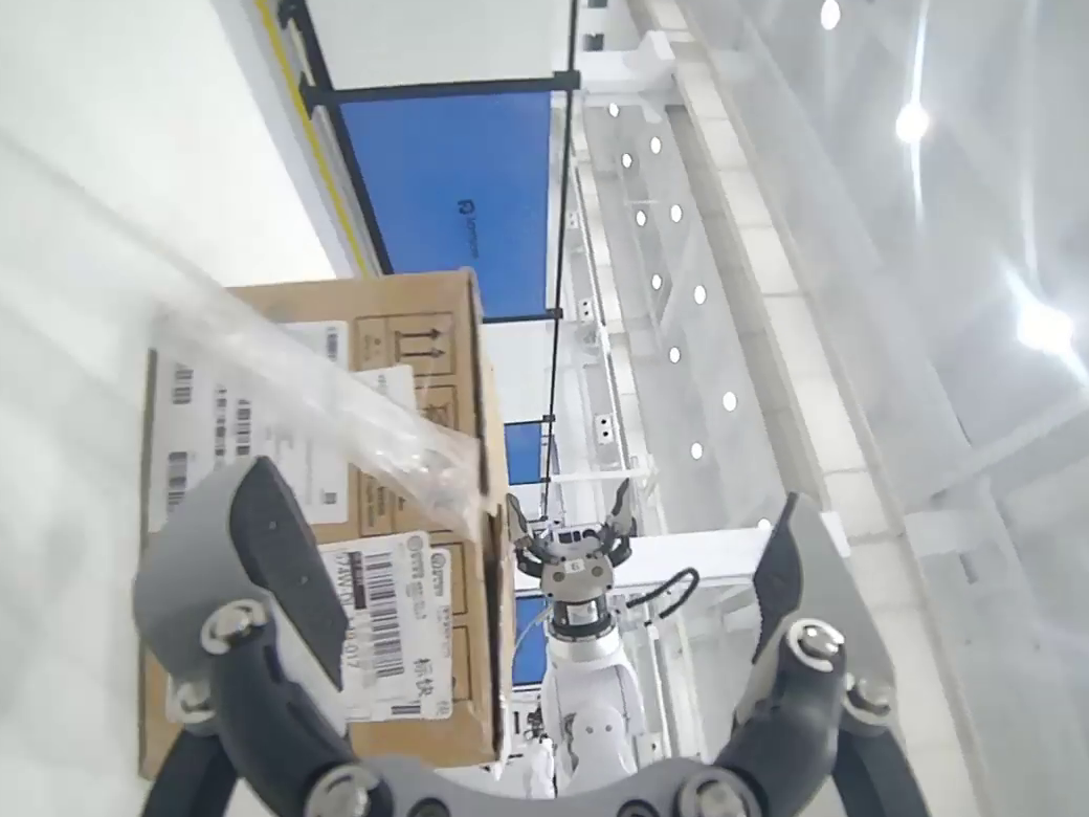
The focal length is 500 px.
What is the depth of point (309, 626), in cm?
9.1
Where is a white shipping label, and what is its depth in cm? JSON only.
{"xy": [392, 584], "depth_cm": 23.5}
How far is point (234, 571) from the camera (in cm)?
7.9
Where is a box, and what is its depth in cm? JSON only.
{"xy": [416, 327], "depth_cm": 25.1}
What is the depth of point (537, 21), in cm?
187.4
